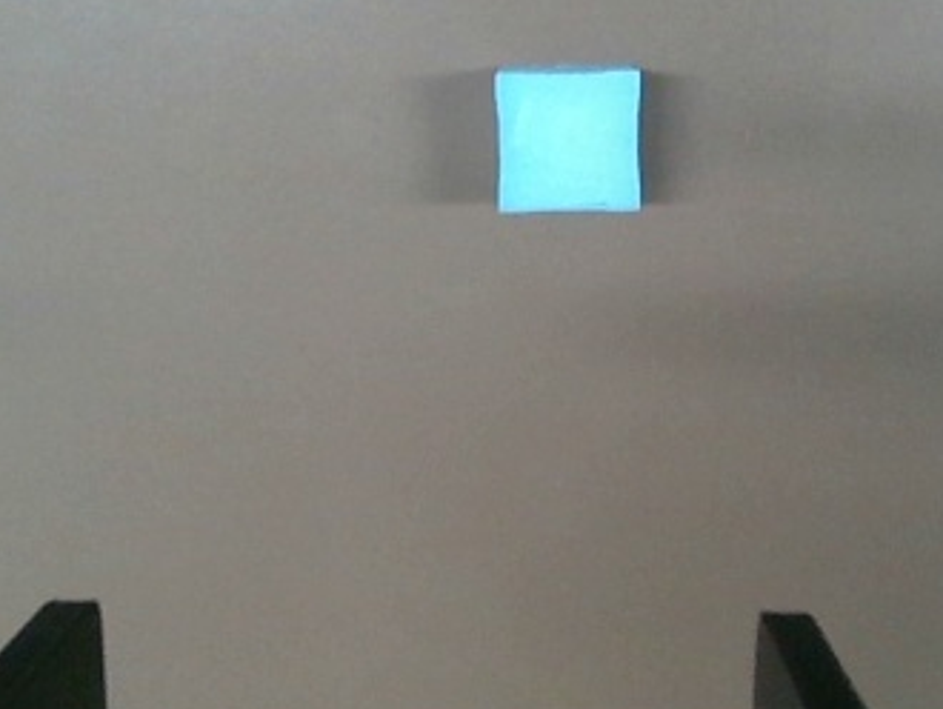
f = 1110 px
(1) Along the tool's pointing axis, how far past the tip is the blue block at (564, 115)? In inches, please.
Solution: 12.4 in along the approach axis.
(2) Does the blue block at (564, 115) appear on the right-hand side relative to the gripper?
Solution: Yes.
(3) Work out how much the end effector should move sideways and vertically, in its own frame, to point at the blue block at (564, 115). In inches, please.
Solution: Move 1.4 in to the right and 3.7 in up.
